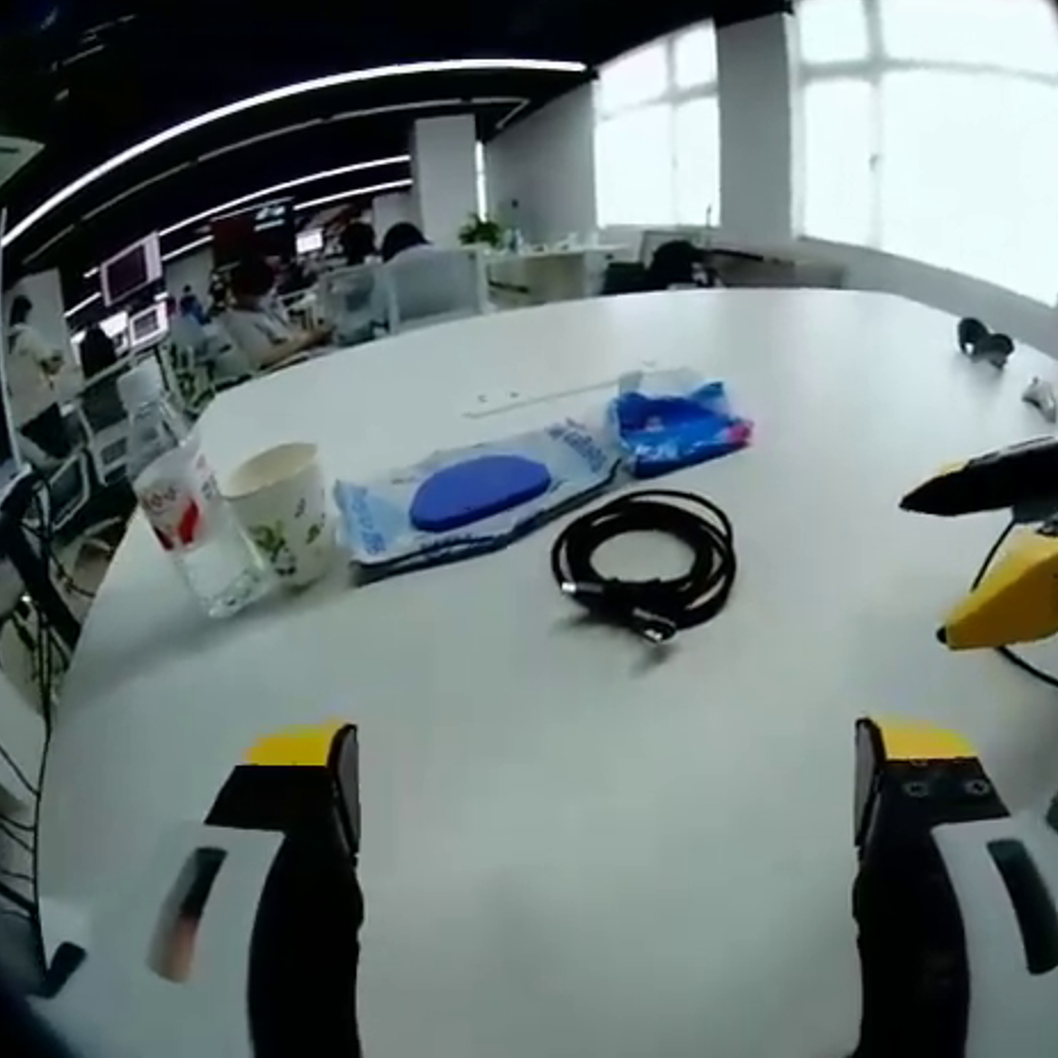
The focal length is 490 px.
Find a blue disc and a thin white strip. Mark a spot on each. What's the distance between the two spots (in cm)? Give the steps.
Blue disc: at (476, 492), depth: about 35.2 cm
Thin white strip: at (535, 396), depth: about 54.5 cm
Gap in the image plane: about 12.7 cm
Depth gap = 54.5 - 35.2 = 19.3 cm
Straight-line distance = sqrt(gap in the image plane^2 + depth gap^2) = sqrt(12.7^2 + 19.3^2) = 23.1 cm
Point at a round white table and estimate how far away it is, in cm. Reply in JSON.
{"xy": [567, 876], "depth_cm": 15.0}
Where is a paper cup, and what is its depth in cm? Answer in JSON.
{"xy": [286, 510], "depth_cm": 25.6}
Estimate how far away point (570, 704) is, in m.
0.218
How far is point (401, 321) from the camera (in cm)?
185.7
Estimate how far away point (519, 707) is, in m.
0.218
